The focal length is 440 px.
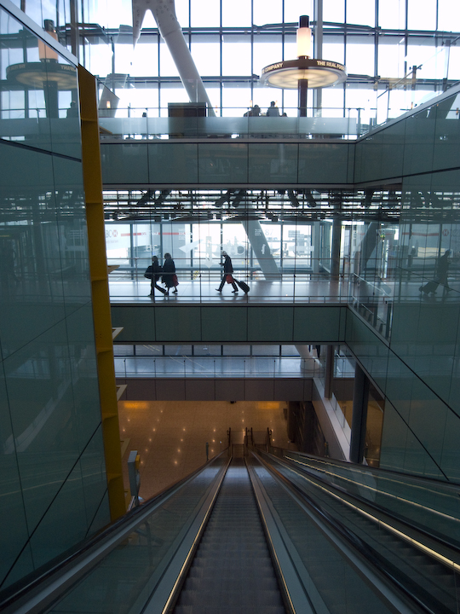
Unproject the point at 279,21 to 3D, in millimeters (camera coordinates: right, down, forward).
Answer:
(2677, -15309, 23672)

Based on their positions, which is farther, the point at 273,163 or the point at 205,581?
the point at 273,163

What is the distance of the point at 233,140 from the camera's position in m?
14.4

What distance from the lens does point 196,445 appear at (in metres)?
19.6

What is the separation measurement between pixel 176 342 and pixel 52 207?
10412mm

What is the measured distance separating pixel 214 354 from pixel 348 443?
28.1ft

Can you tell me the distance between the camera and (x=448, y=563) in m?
2.33

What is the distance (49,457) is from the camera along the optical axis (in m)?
4.67

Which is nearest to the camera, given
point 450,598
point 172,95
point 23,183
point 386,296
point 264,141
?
point 450,598

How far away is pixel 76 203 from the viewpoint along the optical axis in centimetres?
585

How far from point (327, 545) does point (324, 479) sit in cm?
303

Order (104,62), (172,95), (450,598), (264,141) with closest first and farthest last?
(450,598)
(104,62)
(264,141)
(172,95)

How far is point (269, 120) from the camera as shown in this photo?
562 inches

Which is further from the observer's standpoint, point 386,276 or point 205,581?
point 386,276

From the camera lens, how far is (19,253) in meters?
4.15

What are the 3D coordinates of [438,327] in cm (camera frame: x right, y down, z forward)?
(361, 36, 764)

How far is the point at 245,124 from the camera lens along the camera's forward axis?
564 inches

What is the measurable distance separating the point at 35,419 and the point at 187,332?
1078cm

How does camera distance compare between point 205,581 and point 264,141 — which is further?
point 264,141

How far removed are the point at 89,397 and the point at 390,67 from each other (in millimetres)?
10608

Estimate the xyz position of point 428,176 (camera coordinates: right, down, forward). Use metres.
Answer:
(3.70, -2.43, 8.23)

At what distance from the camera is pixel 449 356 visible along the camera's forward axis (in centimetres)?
709

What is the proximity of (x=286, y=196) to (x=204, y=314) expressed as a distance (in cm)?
487
